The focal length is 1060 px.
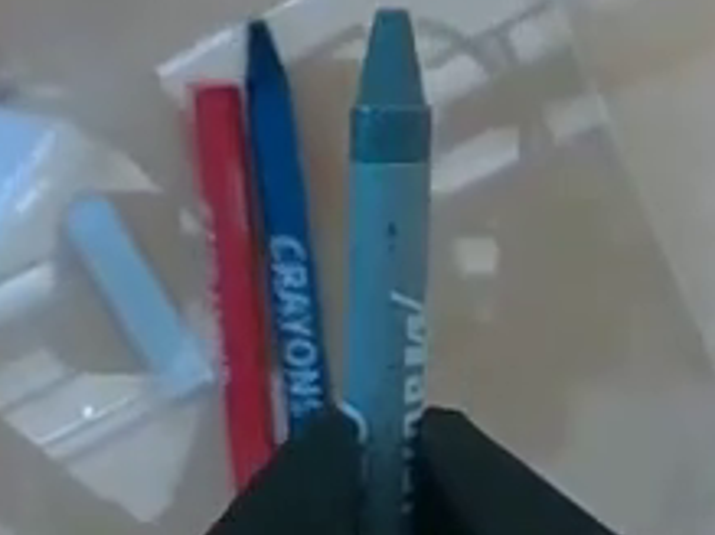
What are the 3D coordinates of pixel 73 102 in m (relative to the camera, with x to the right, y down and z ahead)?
(-0.052, -0.030, 0.189)

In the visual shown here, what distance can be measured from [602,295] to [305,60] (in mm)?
69

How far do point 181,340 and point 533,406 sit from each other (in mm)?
67

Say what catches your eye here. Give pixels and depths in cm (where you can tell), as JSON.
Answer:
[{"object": "blue crayon", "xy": [282, 246], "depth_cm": 18.9}, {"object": "red crayon", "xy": [217, 259], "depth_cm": 19.0}, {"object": "teal crayon", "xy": [380, 275]}]

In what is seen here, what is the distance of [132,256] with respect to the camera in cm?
19.3

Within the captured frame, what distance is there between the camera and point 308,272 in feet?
0.625

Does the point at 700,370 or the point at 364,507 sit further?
the point at 700,370

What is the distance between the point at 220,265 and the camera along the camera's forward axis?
0.190 metres

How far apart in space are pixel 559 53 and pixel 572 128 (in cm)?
1.4

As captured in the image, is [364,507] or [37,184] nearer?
[364,507]

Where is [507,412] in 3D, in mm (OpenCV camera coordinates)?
(28, 27, 199)

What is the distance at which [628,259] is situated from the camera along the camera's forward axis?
196 millimetres

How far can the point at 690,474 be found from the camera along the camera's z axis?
0.663 ft

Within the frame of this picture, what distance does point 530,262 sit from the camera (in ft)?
0.641

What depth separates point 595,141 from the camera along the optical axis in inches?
7.61

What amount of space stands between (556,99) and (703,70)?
26 millimetres

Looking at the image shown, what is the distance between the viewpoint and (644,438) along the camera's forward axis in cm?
20.1
